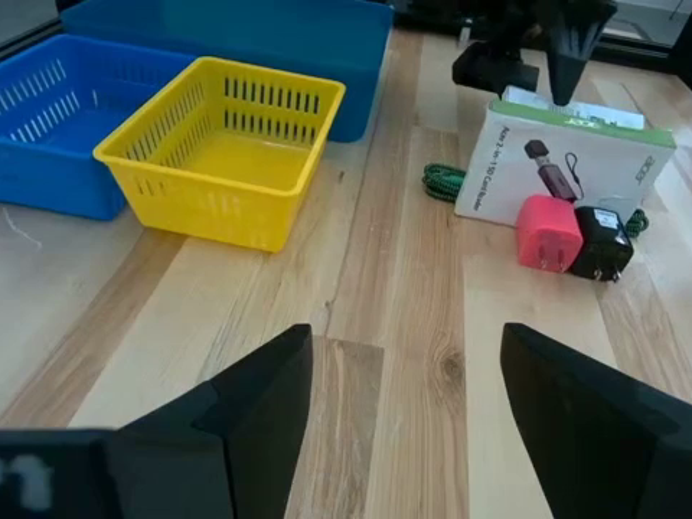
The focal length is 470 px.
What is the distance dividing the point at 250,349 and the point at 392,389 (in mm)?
75

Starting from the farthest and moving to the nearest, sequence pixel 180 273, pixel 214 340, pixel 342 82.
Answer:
pixel 342 82 → pixel 180 273 → pixel 214 340

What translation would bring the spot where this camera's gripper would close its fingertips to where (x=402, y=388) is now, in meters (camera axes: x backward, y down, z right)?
(-0.122, 0.044, 0.013)

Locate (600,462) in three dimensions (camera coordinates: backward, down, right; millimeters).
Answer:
(-66, 30, 38)

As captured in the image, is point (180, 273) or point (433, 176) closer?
point (180, 273)

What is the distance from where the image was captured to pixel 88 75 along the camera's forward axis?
1.239 ft

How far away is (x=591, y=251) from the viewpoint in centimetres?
28.7

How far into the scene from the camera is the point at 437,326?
26.2 cm

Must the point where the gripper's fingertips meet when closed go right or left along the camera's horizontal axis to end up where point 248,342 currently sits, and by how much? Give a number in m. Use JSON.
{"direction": "left", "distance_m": 0.066}

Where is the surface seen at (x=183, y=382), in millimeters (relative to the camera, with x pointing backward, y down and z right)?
(-222, 58, -76)

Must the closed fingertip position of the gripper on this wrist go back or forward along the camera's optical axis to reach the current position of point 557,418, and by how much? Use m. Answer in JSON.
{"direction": "back", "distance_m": 0.030}

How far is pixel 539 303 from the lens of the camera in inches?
11.15

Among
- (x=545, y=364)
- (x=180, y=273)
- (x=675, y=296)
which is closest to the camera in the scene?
(x=545, y=364)

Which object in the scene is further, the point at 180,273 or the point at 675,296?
the point at 675,296

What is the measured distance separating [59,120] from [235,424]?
1.266 feet

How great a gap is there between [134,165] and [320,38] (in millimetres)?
335

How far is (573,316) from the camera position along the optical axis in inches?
10.93

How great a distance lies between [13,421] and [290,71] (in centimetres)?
28.2

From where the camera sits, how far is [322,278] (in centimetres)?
28.1

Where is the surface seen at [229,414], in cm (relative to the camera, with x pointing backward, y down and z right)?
(-6.5, 2.1, -1.6)

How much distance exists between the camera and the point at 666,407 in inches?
2.48

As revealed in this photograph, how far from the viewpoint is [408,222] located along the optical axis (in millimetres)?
330

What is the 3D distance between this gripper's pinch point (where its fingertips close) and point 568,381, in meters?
0.040

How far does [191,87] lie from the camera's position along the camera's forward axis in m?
0.334

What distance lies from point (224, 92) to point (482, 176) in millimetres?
206

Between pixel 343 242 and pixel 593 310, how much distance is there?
16.3cm

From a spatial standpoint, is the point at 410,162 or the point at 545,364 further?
the point at 410,162
